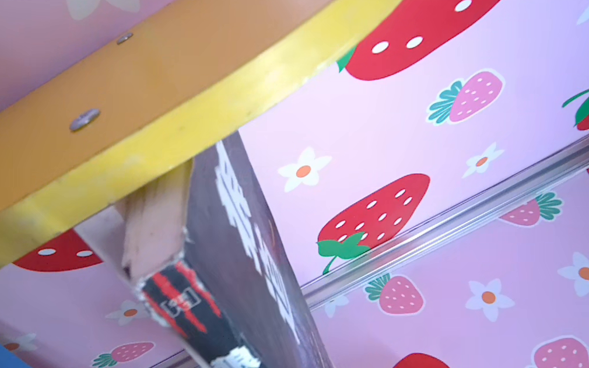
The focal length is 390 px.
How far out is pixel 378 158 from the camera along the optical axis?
50.0 cm

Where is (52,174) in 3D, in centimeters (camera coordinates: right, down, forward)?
(-6.1, -0.2, 9.3)

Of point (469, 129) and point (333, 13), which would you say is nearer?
point (333, 13)

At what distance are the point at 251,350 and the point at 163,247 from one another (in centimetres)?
3.9

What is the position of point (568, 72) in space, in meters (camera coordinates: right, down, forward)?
(0.333, -0.125, 0.529)

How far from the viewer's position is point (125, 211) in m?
0.102

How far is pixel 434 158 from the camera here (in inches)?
21.69

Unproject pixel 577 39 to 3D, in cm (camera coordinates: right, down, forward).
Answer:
(31.4, -14.8, 48.9)

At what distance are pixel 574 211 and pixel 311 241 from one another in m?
0.418

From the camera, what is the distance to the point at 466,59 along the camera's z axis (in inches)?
17.17

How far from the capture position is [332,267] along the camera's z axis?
2.191ft

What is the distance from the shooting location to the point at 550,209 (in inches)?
26.19

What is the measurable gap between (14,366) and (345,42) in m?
0.417

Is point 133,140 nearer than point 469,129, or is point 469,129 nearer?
point 133,140

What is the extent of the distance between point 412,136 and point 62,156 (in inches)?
17.38

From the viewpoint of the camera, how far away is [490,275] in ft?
2.085

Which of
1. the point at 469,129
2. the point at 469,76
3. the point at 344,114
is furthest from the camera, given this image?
the point at 469,129

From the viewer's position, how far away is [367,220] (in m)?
0.601

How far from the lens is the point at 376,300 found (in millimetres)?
661

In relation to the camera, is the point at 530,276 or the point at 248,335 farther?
the point at 530,276

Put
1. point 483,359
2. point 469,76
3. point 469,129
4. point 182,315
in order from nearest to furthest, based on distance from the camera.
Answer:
point 182,315 → point 469,76 → point 469,129 → point 483,359

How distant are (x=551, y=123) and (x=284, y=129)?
1.411 feet

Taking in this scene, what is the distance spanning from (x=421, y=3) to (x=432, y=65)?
0.245 ft
